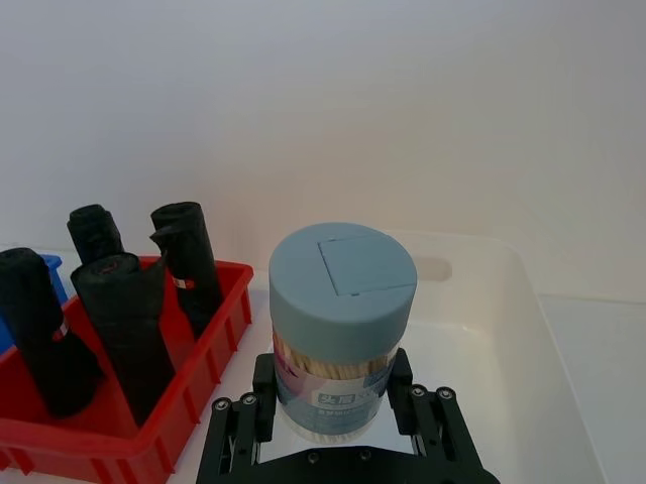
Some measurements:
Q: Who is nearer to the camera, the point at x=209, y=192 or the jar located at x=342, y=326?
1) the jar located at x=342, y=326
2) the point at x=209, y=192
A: 1) the jar located at x=342, y=326
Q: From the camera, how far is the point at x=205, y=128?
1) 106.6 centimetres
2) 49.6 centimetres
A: 2) 49.6 centimetres
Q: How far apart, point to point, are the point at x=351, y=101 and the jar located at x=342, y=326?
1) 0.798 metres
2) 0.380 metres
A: 2) 0.380 metres
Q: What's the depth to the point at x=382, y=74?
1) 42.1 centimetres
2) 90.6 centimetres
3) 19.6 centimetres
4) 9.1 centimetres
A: 1) 42.1 centimetres
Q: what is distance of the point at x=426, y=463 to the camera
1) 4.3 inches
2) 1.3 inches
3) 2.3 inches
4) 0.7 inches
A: 1) 4.3 inches
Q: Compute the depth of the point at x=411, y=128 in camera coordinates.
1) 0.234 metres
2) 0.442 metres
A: 2) 0.442 metres
